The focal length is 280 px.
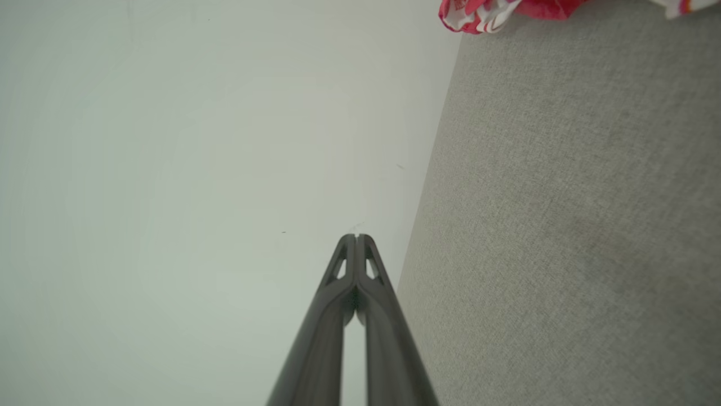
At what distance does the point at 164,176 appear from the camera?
1.396ft

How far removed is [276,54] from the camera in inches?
15.65

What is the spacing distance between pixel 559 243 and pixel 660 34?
0.109 m

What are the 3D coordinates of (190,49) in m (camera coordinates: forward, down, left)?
(0.376, -0.211, 0.234)

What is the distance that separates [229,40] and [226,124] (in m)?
0.113

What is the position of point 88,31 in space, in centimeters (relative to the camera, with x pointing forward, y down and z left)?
(36.9, -24.1, 38.5)

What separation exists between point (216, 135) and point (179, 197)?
11.7 centimetres

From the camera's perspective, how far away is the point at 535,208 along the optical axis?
0.574 feet

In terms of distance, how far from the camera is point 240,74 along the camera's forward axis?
1.288 ft

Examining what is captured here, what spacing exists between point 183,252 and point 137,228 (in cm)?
9.4

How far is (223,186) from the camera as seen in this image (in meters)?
0.433

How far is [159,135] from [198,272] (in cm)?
22.7

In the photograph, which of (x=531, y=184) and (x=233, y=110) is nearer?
(x=531, y=184)

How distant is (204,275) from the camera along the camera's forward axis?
467mm

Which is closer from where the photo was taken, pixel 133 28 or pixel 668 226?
pixel 668 226

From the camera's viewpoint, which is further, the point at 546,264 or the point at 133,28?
the point at 133,28

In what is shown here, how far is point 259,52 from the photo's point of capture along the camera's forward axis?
0.392m

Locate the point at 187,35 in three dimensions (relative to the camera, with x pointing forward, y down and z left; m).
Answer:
(0.371, -0.228, 0.236)

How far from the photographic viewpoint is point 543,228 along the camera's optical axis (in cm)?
16.8

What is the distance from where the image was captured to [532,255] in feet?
0.568

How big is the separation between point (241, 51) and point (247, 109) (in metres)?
0.078

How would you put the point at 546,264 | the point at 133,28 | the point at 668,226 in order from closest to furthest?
the point at 668,226 → the point at 546,264 → the point at 133,28

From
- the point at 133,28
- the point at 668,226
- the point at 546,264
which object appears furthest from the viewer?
the point at 133,28
